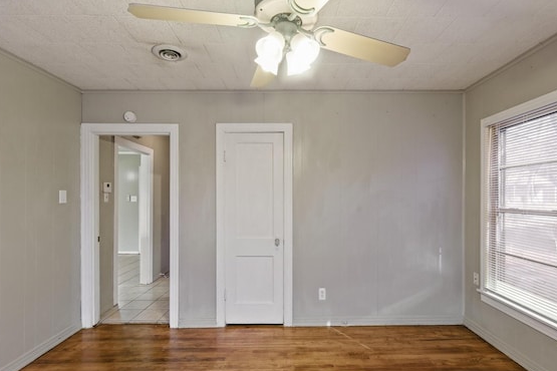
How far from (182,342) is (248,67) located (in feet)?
8.23

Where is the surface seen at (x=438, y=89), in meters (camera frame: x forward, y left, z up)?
(3.00, -1.62, 0.97)

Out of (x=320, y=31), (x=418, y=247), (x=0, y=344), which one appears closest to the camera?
(x=320, y=31)

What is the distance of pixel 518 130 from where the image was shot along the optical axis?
237cm

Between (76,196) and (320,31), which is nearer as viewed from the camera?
(320,31)

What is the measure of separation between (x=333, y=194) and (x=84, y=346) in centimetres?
269

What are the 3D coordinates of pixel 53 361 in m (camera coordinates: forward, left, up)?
(2.46, 1.82, -1.44)

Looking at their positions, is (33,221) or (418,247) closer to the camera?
(33,221)

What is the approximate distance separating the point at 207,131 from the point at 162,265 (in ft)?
9.87

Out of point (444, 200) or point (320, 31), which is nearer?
point (320, 31)

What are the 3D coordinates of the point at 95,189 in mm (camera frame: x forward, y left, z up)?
(3133, 1858, -40)

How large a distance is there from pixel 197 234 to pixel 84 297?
1.27 m

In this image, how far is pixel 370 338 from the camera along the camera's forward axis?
107 inches

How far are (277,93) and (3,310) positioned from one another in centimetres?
286

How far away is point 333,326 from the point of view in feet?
9.76

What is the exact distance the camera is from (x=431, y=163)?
119 inches

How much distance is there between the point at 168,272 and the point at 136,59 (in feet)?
12.6

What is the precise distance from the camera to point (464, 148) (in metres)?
3.01

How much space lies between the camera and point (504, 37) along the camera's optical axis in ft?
6.65

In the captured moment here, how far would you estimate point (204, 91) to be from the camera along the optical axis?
312 cm

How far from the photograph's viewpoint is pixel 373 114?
3061 mm

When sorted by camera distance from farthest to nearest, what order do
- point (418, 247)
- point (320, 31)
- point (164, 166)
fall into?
1. point (164, 166)
2. point (418, 247)
3. point (320, 31)

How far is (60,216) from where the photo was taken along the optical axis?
9.28 feet
